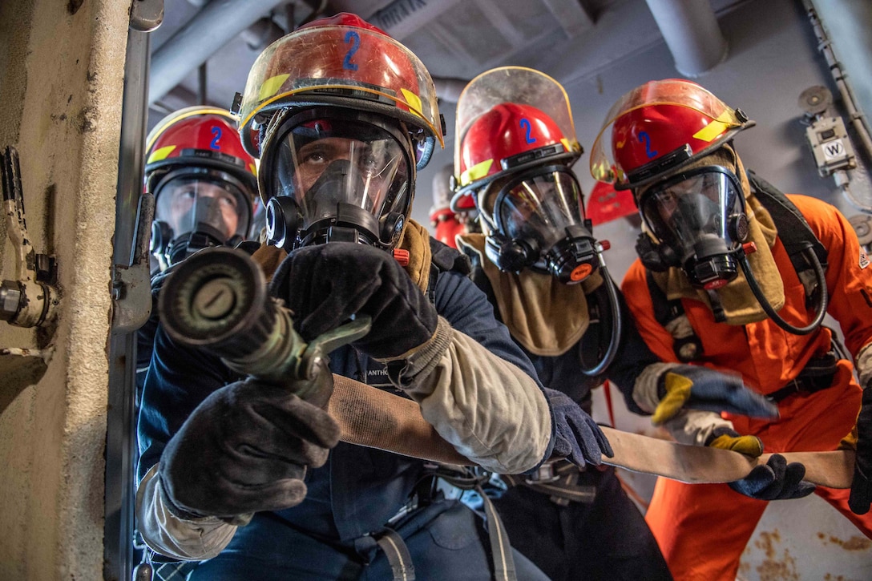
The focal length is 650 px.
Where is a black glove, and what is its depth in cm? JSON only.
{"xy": [246, 451], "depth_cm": 57.5}
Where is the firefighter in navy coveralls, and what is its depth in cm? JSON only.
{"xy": [194, 193], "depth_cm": 142.9}
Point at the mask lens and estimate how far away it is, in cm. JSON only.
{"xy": [342, 169], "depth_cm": 87.2}
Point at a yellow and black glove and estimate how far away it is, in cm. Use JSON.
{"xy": [706, 393], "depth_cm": 113.6}
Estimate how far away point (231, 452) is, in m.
0.568
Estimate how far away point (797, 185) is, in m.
1.545
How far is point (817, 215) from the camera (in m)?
1.282
